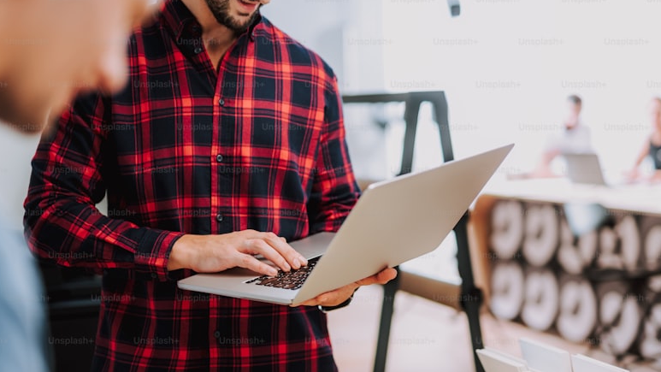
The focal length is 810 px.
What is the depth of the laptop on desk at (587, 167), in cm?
512.7
